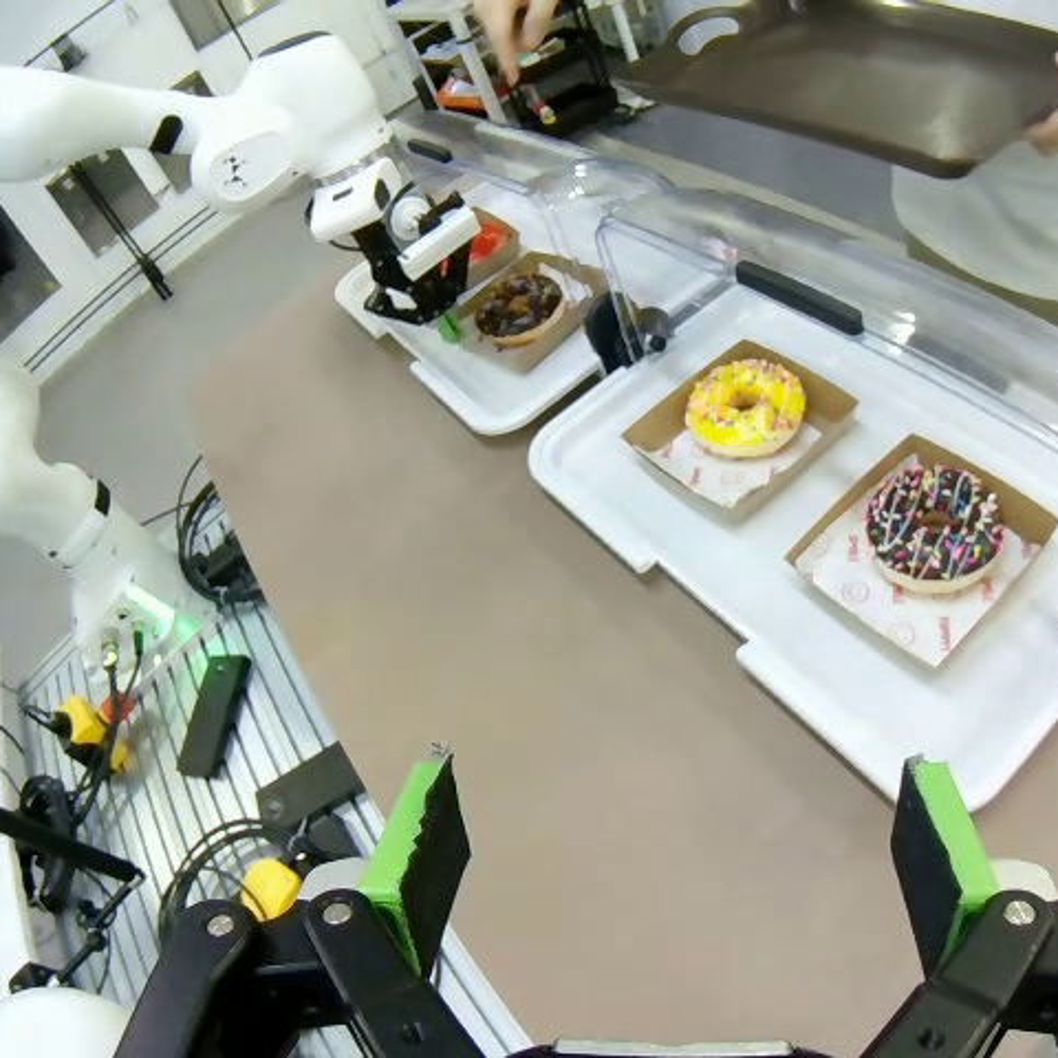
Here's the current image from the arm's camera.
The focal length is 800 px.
is the yellow donut at (x=748, y=402) over 4 centimeters wide Answer: Yep.
Depth-wise, which is further back, the yellow donut at (x=748, y=402) or the sprinkled donut at (x=933, y=516)? Use a full sentence. Answer: In terms of distance to the camera, between the yellow donut at (x=748, y=402) and the sprinkled donut at (x=933, y=516) the larger belongs to the yellow donut.
Between the yellow donut at (x=748, y=402) and the white display tray at (x=977, y=715), what's the distance? Use a full sentence. Answer: The segment joining the yellow donut at (x=748, y=402) and the white display tray at (x=977, y=715) has a length of 30.3 centimeters.
